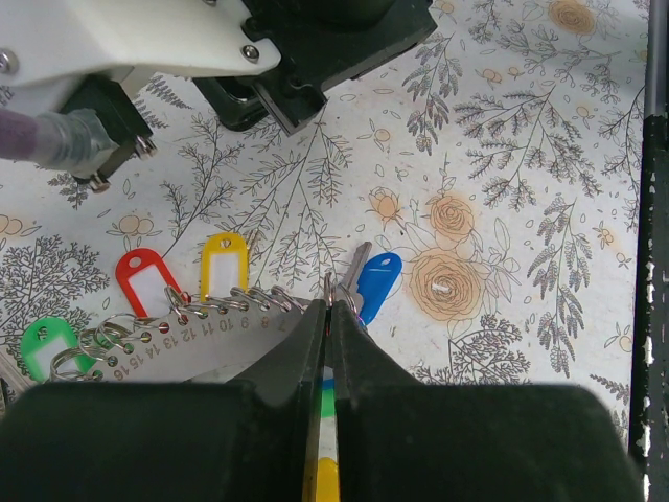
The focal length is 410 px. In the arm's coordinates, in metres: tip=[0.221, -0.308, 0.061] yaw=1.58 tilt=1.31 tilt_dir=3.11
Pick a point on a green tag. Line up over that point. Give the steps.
Green tag: at (49, 335)
Going straight down, the gripper lands at: (313, 338)
Offset right in the picture ≈ -0.115 m
Offset up in the picture ≈ -0.004 m
Picture right, in the arm's axes = (cos(yaw), sin(yaw)) = (cos(1.58), sin(1.58)) = (-0.009, 1.000)
Picture up, in the arm's axes = (-sin(yaw), cos(yaw)) = (-1.000, -0.009)
Move = offset right × picture right + offset up × picture up = -0.115 × (-0.009, 1.000) + (-0.004) × (-1.000, -0.009) = (0.005, -0.115) m
Goal = tip + move = (0.221, -0.308) + (0.005, -0.115) = (0.226, -0.423) m
Distance to move = √(0.005² + (-0.115)²) = 0.115 m
Lined up before moving (within 0.02 m)? 0.115 ≥ 0.02, so no
